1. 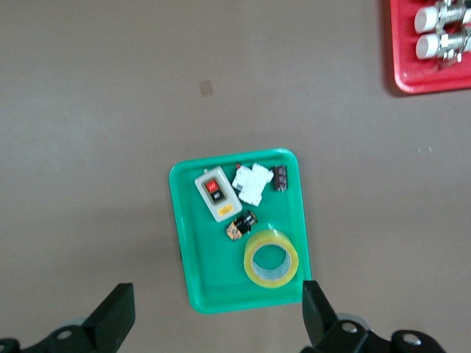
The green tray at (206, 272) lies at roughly 0.629 m from the camera.
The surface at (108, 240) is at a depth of 0.624 m.
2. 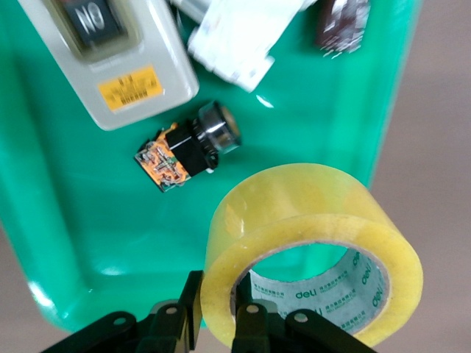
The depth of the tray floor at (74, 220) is 0.234 m.
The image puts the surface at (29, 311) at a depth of 0.284 m.
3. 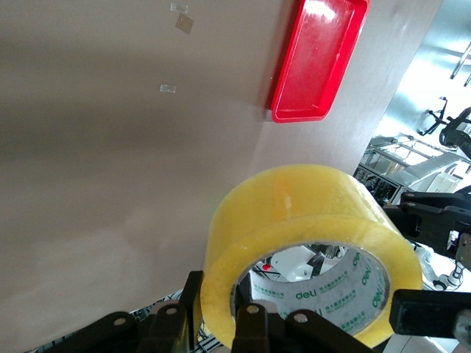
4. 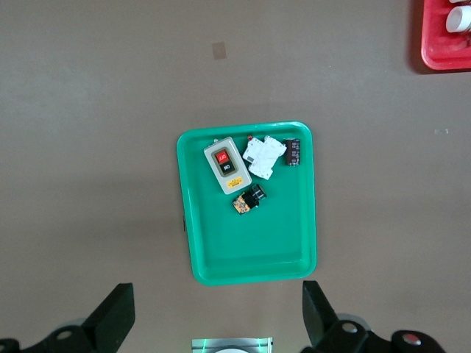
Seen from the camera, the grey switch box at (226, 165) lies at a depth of 0.534 m.
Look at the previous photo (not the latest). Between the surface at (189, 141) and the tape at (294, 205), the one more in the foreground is the tape at (294, 205).
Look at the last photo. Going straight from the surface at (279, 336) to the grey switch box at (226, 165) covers 0.442 m.
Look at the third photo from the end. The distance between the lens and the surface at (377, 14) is 0.169 m.
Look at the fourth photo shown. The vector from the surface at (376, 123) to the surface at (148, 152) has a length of 0.463 m.
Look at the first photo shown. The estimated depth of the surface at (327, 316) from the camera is 0.114 m.
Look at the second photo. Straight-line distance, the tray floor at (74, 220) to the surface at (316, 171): 0.201 m.
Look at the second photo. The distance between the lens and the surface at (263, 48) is 0.157 m.
